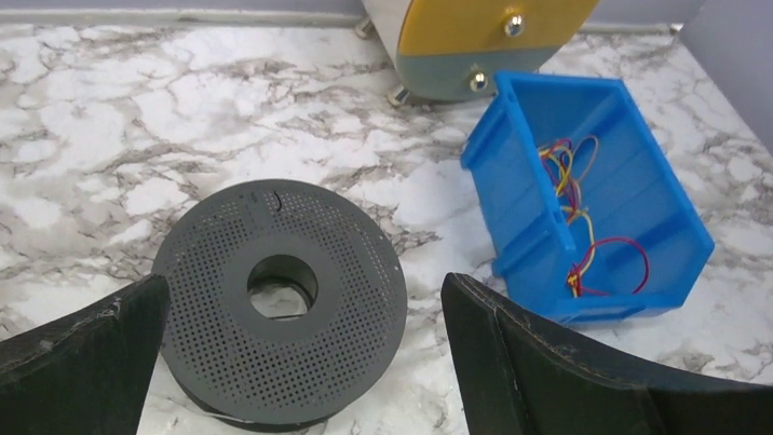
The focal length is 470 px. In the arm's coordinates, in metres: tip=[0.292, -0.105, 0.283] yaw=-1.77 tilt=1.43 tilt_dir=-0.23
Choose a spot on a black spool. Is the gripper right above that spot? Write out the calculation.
Black spool: pixel (273, 374)
Where the gripper would land: (265, 408)
Gap right in the image ~ 0.004 m
Gap up in the image ~ 0.023 m
Image right, in the arm's axes = (cos(yaw), sin(yaw)) = (cos(-1.77), sin(-1.77)) = (-0.198, -0.980)
Image up, in the arm's axes = (-sin(yaw), cos(yaw)) = (0.980, -0.198)
Move = gap right * image right + gap up * image up = 0.004 * (-0.198, -0.980) + 0.023 * (0.980, -0.198) = (0.022, -0.008) m
New position = tip + move = (0.292, -0.105) + (0.022, -0.008) = (0.314, -0.113) m
Distance to move = sqrt(0.022**2 + (-0.008)**2) = 0.023 m
Lined up (within 0.02 m)? 0.023 >= 0.02, so no
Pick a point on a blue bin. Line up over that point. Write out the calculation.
Blue bin: pixel (546, 107)
Where the gripper would land: (265, 408)
Gap right in the image ~ 0.275 m
Gap up in the image ~ 0.301 m
Image right, in the arm's axes = (cos(yaw), sin(yaw)) = (cos(-1.77), sin(-1.77)) = (-0.198, -0.980)
Image up, in the arm's axes = (-sin(yaw), cos(yaw)) = (0.980, -0.198)
Move = gap right * image right + gap up * image up = 0.275 * (-0.198, -0.980) + 0.301 * (0.980, -0.198) = (0.241, -0.329) m
New position = tip + move = (0.292, -0.105) + (0.241, -0.329) = (0.533, -0.434) m
Distance to move = sqrt(0.241**2 + (-0.329)**2) = 0.408 m
Lined up already (within 0.02 m)? 0.408 >= 0.02, so no
